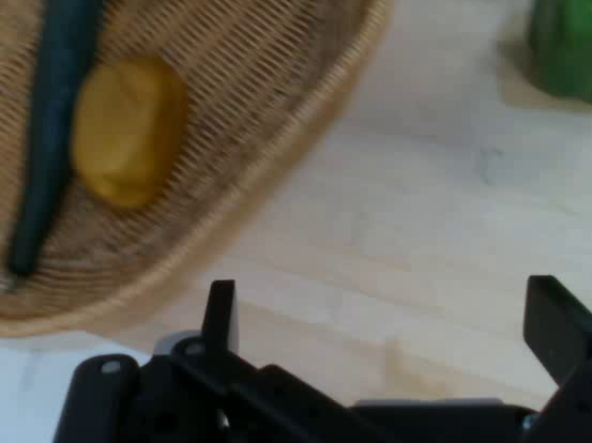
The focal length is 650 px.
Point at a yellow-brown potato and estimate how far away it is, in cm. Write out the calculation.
Pixel: (132, 108)
Edges: (110, 203), (145, 56)
Apparent size = √((145 - 110)² + (203 - 56)²) = 151 px
Actual size ≈ 8.6 cm
Depth = focal length × actual size / apparent size = 650 × 8.6 / 151 = 37.0 cm
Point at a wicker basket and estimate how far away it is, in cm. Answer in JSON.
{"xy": [270, 33], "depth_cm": 41.0}
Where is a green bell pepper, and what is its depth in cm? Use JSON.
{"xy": [564, 20], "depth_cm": 31.9}
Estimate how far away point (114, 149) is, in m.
0.35
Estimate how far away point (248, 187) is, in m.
0.32
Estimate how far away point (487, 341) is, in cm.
35.2
